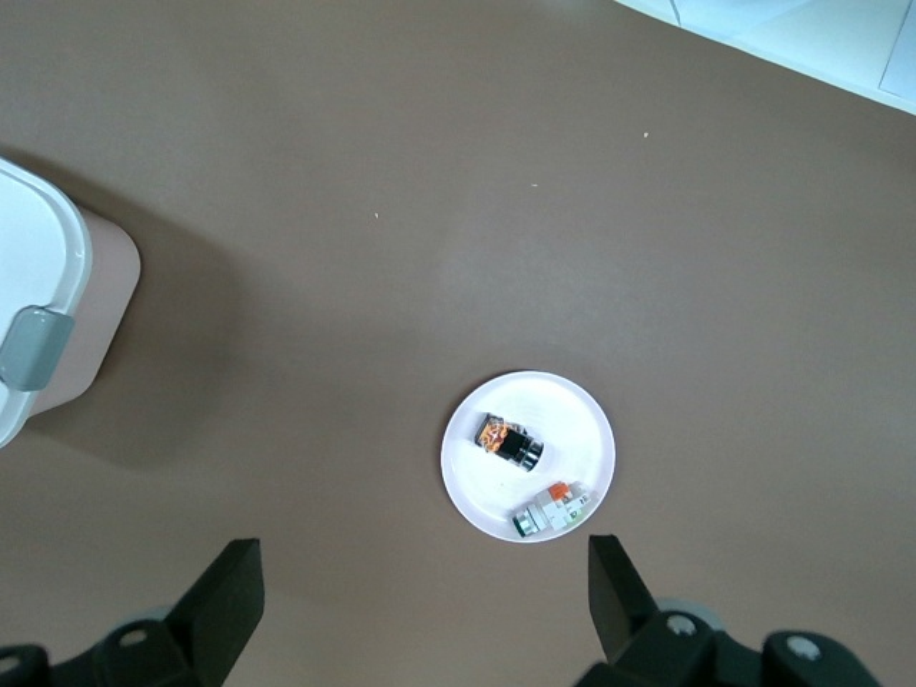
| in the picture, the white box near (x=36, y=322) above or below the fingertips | above |
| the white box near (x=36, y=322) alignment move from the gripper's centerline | left 0.310 meters / up 0.047 meters |
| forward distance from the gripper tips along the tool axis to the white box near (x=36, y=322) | 0.264 meters |
